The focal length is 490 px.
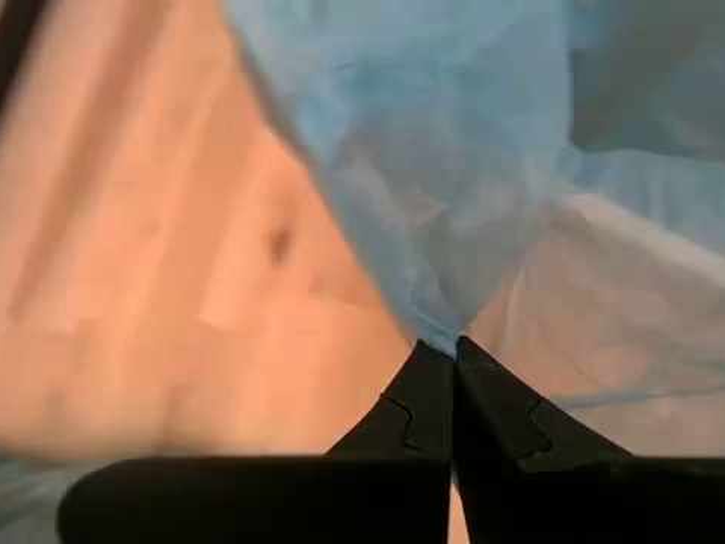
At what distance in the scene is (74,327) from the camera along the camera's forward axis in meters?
0.367

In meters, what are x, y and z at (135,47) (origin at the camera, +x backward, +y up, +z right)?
(-0.394, 0.173, -0.174)

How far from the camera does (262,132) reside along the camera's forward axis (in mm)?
386

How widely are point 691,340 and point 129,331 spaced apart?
409mm

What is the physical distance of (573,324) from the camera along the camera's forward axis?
1.162 ft

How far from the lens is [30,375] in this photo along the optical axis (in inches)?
14.26

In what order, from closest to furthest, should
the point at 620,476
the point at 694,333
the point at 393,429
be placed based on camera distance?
1. the point at 620,476
2. the point at 393,429
3. the point at 694,333

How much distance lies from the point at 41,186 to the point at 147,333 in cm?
13.4

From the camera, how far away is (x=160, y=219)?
37.7 cm

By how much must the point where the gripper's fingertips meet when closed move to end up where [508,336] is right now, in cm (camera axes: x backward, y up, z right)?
(-25.5, -2.9, 9.0)

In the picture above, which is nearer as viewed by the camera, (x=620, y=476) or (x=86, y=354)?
(x=620, y=476)

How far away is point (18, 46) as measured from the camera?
39.0 cm

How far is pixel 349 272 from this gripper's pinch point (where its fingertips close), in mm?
266

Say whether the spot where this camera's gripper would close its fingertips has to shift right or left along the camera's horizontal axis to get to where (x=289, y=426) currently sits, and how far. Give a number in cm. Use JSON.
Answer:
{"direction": "left", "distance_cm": 7.2}

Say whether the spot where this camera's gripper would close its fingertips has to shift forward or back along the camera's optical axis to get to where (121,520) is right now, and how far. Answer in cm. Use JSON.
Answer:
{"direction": "back", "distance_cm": 7.1}

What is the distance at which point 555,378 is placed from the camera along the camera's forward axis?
35.8cm

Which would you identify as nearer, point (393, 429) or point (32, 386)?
point (393, 429)

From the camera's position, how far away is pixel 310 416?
1.172 feet

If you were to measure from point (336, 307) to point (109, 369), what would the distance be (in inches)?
6.50

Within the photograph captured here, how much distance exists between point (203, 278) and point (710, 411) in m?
0.391

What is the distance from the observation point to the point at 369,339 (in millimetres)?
365

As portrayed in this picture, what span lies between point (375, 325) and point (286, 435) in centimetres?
10.1

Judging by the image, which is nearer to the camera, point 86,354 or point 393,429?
point 393,429

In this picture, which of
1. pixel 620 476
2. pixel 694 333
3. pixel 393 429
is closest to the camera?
pixel 620 476

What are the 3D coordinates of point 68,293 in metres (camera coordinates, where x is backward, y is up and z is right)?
(-0.370, -0.016, -0.209)

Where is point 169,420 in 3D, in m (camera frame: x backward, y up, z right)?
(-0.357, -0.105, -0.135)

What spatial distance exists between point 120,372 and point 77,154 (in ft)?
0.539
